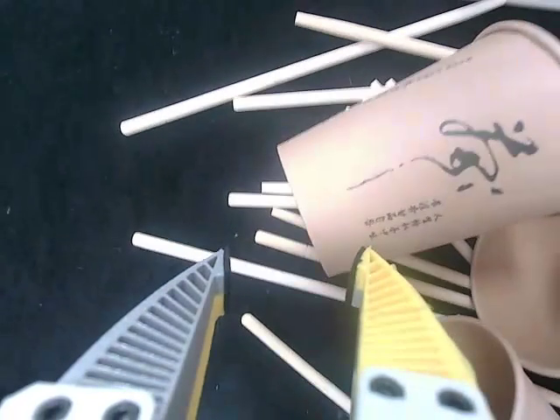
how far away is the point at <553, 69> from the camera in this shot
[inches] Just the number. 4.4
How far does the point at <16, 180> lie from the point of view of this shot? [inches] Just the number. 7.3
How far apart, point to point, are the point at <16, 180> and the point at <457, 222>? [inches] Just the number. 7.4
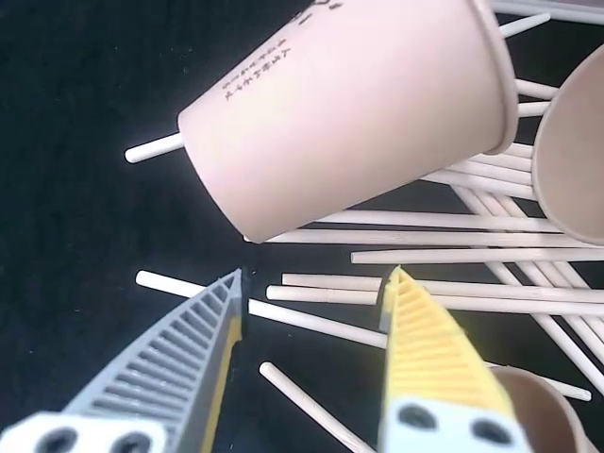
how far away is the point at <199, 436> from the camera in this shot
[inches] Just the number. 3.4
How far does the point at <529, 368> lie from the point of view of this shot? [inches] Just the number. 7.1
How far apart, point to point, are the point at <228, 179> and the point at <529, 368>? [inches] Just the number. 5.9
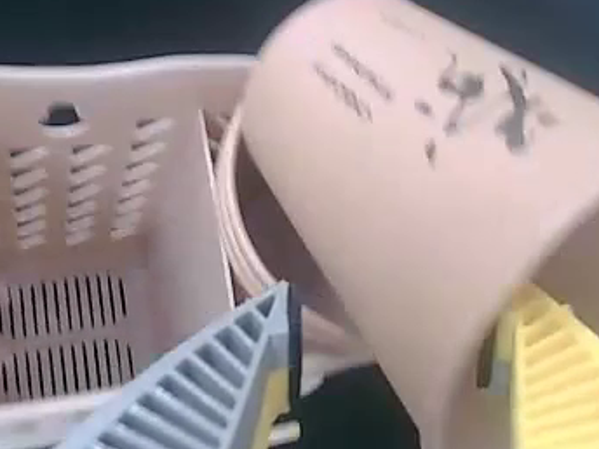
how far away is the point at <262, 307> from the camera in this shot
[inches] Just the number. 4.9
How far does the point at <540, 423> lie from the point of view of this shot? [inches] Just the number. 3.8
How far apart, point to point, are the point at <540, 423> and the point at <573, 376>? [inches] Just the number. 0.4
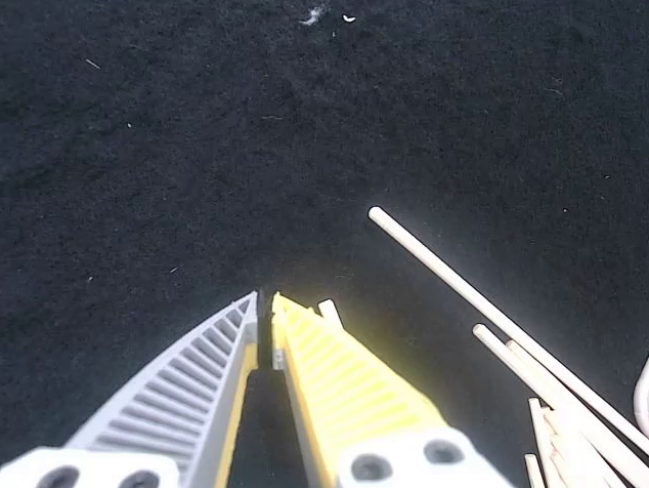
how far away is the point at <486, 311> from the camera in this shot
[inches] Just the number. 8.1
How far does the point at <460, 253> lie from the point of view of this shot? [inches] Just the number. 8.2
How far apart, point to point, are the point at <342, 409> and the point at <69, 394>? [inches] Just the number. 4.1
